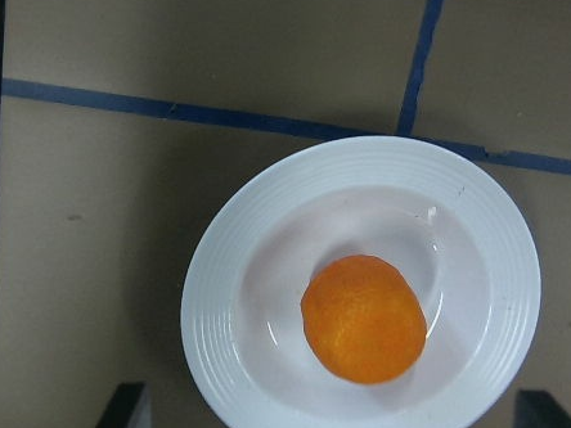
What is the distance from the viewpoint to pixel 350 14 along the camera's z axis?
34.6 centimetres

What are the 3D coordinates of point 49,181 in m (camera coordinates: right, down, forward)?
(-0.141, -0.019, 0.350)

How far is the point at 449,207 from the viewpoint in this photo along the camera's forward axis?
35.8 cm

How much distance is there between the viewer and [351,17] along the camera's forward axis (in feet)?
1.138

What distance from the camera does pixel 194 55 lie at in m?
0.341

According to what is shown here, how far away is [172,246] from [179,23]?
134 millimetres

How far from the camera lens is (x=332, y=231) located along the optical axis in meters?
0.376

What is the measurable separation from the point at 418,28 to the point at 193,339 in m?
0.228

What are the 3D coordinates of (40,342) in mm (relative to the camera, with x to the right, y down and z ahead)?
(-158, 83, 379)

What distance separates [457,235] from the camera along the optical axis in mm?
373

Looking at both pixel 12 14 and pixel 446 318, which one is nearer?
pixel 12 14

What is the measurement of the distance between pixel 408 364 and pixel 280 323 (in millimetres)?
89

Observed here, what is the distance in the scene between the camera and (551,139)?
0.388m

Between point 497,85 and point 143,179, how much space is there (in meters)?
0.224

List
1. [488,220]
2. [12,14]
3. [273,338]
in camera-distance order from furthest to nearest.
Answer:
[273,338] > [488,220] > [12,14]

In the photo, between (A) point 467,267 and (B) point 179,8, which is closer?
(B) point 179,8

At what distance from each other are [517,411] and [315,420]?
0.879 ft

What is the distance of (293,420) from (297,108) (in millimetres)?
202

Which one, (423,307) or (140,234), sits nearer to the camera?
(140,234)

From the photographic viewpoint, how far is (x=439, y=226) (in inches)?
14.68

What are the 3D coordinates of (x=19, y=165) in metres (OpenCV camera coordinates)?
(-0.156, -0.029, 0.345)

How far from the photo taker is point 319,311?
1.118ft

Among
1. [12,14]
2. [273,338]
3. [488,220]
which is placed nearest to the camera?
[12,14]
